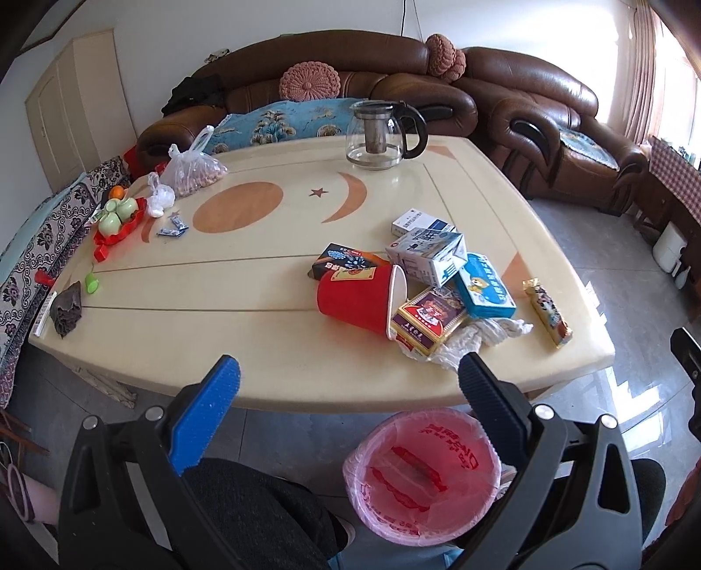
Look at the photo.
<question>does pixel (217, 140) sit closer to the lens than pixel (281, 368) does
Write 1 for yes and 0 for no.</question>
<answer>0</answer>
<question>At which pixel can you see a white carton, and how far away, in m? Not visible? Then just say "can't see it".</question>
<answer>(427, 254), 0.291 m</answer>
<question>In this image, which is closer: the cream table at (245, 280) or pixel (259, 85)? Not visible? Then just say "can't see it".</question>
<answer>the cream table at (245, 280)</answer>
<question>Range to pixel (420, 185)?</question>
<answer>~0.520 m</answer>
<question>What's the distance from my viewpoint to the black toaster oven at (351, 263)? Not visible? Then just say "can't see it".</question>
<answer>can't see it</answer>
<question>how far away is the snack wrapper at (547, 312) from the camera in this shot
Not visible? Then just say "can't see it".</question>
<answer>~0.276 m</answer>
